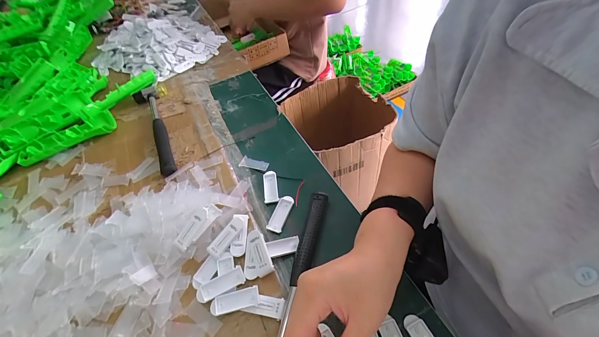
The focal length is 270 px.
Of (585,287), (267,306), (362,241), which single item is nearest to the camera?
(585,287)

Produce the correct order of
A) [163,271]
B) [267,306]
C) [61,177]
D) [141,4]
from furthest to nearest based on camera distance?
[141,4] → [61,177] → [163,271] → [267,306]

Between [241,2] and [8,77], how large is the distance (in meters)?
0.588

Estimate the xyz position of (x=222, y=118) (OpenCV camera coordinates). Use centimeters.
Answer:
(-15.2, -9.9, 52.7)

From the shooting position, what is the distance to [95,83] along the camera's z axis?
1.990 ft

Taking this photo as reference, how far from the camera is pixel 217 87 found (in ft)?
1.948

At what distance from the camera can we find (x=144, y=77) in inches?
22.70

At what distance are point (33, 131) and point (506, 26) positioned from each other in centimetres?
69.8

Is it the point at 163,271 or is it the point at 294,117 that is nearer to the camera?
the point at 163,271

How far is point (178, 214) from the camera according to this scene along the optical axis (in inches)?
14.36

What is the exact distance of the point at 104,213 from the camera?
0.408m

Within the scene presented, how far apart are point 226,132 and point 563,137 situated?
450 mm

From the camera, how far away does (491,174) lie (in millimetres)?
217

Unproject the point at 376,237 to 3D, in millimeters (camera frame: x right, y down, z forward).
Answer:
(75, 67, 260)

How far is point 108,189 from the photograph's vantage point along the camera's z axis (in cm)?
43.6

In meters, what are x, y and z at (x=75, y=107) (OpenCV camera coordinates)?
(-0.439, -0.120, 0.525)

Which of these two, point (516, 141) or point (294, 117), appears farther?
point (294, 117)

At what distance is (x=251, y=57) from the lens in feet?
2.556

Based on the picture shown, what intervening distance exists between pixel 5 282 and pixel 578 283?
22.67 inches

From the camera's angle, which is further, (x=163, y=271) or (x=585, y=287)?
(x=163, y=271)

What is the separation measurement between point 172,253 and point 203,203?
2.94 inches

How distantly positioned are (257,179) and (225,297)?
179mm

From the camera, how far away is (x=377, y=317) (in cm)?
22.1
